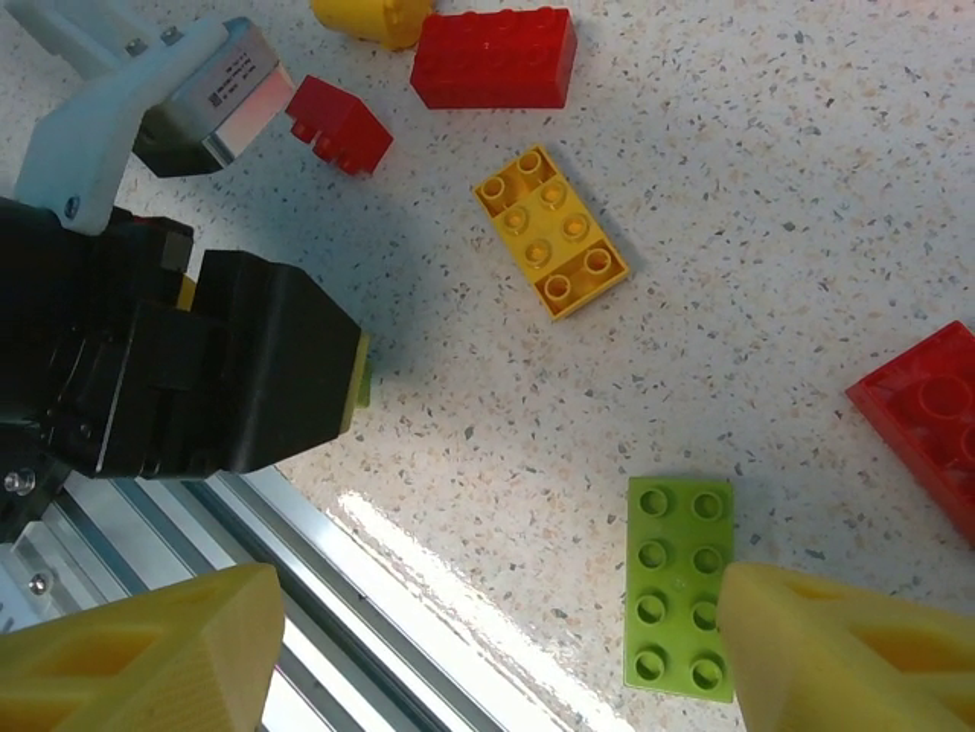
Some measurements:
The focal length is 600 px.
**Question:** The rounded yellow block closer than 6 inches to the fingertips? (Y/N)
**Answer:** N

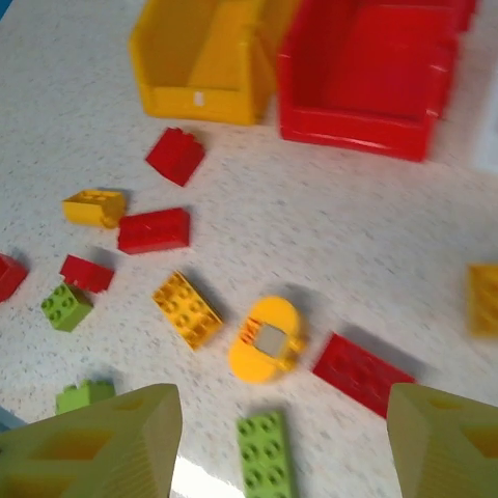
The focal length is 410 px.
**Question:** The green square brick at <92, 391> closer than 6.4 inches to the fingertips? (Y/N)
**Answer:** N

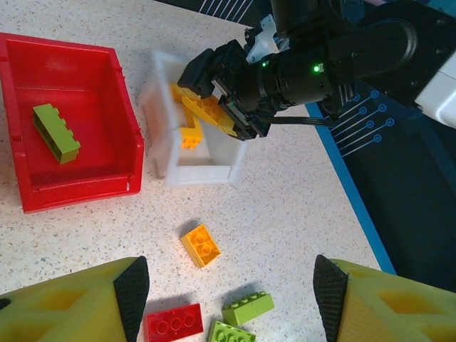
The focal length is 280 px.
**Question:** The red lego at <178, 323> closer than 20 inches to the fingertips? (Y/N)
**Answer:** Y

